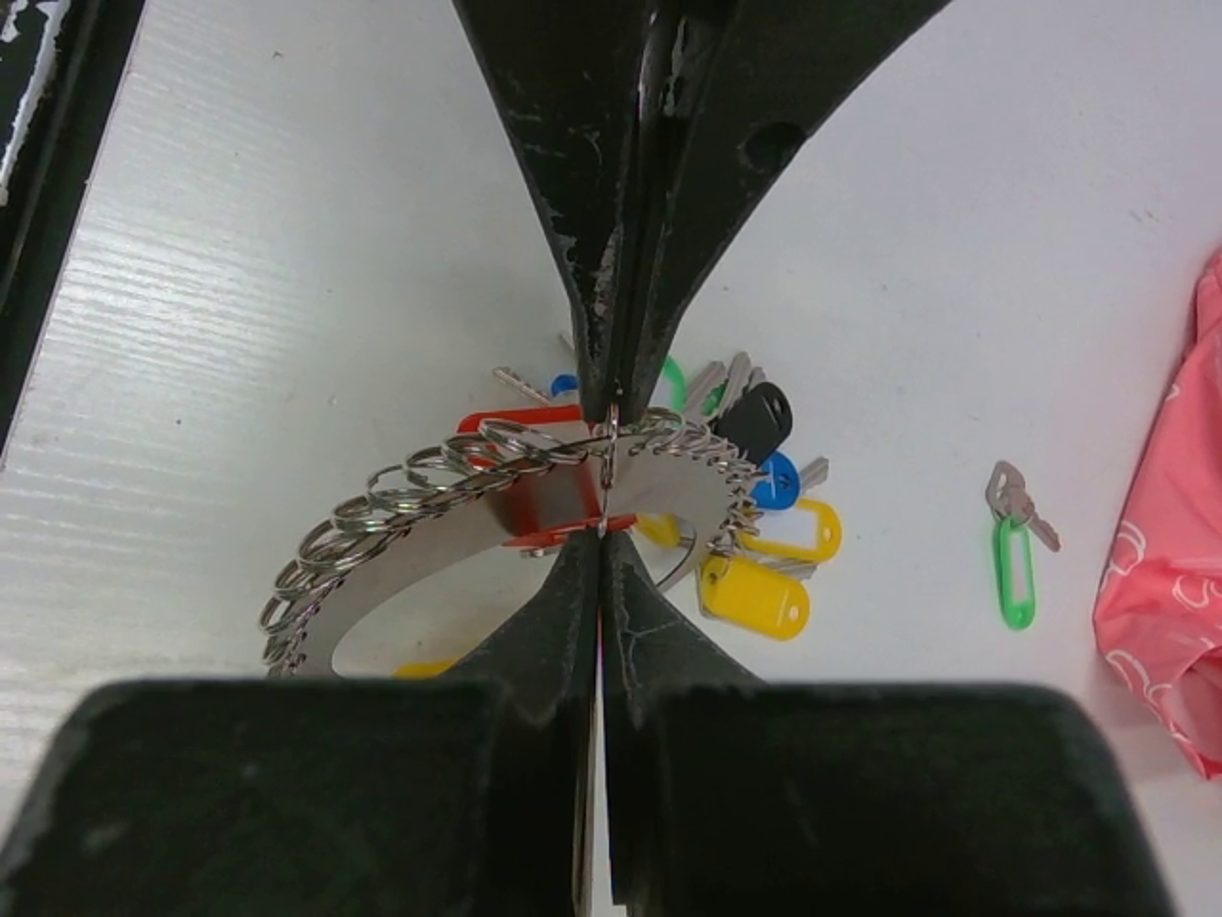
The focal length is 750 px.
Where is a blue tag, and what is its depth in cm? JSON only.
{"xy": [778, 491], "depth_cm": 26.2}
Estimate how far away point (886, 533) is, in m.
0.292
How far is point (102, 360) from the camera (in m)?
0.183
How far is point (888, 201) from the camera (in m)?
0.313
